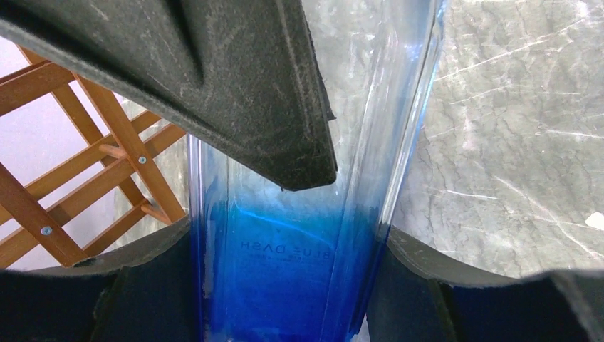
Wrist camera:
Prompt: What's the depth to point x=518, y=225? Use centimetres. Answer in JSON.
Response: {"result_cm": 19.3}

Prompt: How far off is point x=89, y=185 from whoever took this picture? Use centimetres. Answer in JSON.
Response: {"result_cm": 30.0}

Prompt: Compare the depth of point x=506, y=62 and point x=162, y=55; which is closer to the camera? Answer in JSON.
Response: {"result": "point x=162, y=55"}

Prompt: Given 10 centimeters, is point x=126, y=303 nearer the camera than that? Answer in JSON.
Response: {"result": true}

